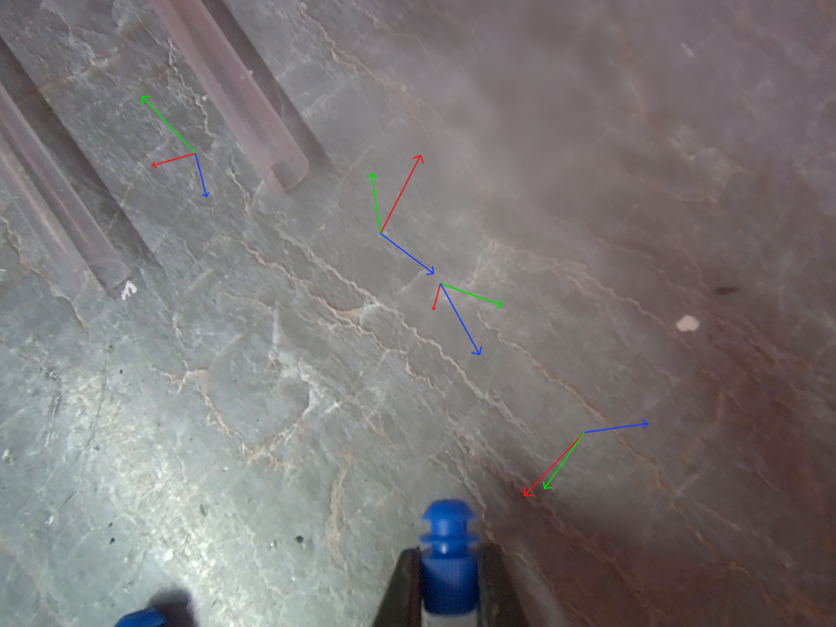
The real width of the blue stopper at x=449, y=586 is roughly 1.2 cm.
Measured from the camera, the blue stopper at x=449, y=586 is 8.5 cm away.
